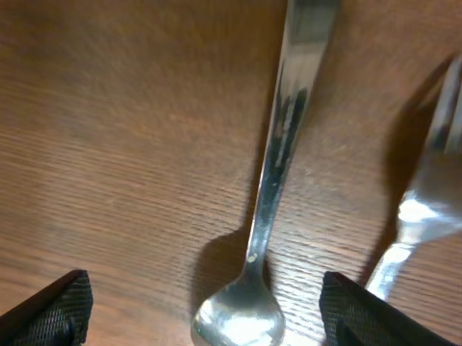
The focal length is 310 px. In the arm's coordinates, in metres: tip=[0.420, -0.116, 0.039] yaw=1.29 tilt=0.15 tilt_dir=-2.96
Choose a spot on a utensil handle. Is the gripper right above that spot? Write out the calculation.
Utensil handle: pixel (398, 253)
Where the gripper would land: (209, 219)
Gap right in the image ~ 0.082 m
Gap up in the image ~ -0.011 m
Image right, in the arm's axes = (cos(yaw), sin(yaw)) = (cos(1.29), sin(1.29)) = (0.277, 0.961)
Image up, in the arm's axes = (-sin(yaw), cos(yaw)) = (-0.961, 0.277)
Move = gap right * image right + gap up * image up = 0.082 * (0.277, 0.961) + (-0.011) * (-0.961, 0.277) = (0.033, 0.076) m
Goal = tip + move = (0.420, -0.116) + (0.033, 0.076) = (0.453, -0.040) m
Distance to move = sqrt(0.033**2 + 0.076**2) = 0.083 m
Lined up (within 0.02 m)? 0.083 >= 0.02, so no
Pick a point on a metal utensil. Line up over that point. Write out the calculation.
Metal utensil: pixel (446, 196)
Where the gripper would land: (209, 219)
Gap right in the image ~ 0.086 m
Gap up in the image ~ 0.021 m
Image right, in the arm's axes = (cos(yaw), sin(yaw)) = (cos(1.29), sin(1.29)) = (0.277, 0.961)
Image up, in the arm's axes = (-sin(yaw), cos(yaw)) = (-0.961, 0.277)
Move = gap right * image right + gap up * image up = 0.086 * (0.277, 0.961) + 0.021 * (-0.961, 0.277) = (0.004, 0.088) m
Goal = tip + move = (0.420, -0.116) + (0.004, 0.088) = (0.424, -0.028) m
Distance to move = sqrt(0.004**2 + 0.088**2) = 0.088 m
Already lined up (within 0.02 m)? 0.088 >= 0.02, so no
